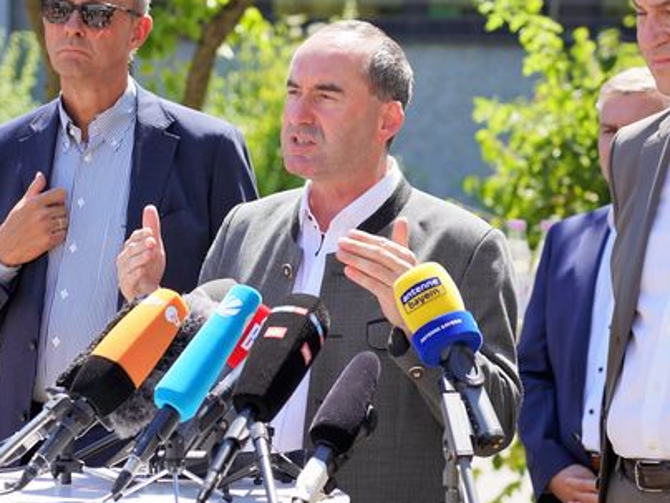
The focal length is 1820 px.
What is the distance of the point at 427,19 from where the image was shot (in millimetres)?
21617

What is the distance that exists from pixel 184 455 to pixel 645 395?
1080 millimetres

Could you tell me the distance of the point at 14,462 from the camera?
14.9 ft

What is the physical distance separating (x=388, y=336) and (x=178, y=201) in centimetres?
112

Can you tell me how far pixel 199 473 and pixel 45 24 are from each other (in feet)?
5.64

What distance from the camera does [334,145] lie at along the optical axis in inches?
175

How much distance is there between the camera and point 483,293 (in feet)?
14.5

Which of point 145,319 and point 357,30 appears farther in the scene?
point 357,30

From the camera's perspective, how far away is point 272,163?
16637mm

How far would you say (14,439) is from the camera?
341cm

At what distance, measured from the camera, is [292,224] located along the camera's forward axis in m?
4.64

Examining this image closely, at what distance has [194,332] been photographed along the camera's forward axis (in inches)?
154

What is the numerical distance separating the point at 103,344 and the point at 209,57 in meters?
4.76

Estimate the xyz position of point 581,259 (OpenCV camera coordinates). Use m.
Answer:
(0.74, 0.03, 5.47)

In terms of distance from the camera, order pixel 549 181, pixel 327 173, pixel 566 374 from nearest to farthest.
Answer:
pixel 327 173 < pixel 566 374 < pixel 549 181

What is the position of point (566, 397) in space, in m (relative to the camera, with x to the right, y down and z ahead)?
(0.69, 0.43, 5.42)

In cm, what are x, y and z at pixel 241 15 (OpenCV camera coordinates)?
(-42, -105, 810)

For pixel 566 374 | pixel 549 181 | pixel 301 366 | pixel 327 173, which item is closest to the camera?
pixel 301 366

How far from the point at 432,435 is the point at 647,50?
1.07 metres

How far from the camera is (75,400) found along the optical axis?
11.3 ft

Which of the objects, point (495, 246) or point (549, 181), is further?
point (549, 181)

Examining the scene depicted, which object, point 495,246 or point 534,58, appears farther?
point 534,58

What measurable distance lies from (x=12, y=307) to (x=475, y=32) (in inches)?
662
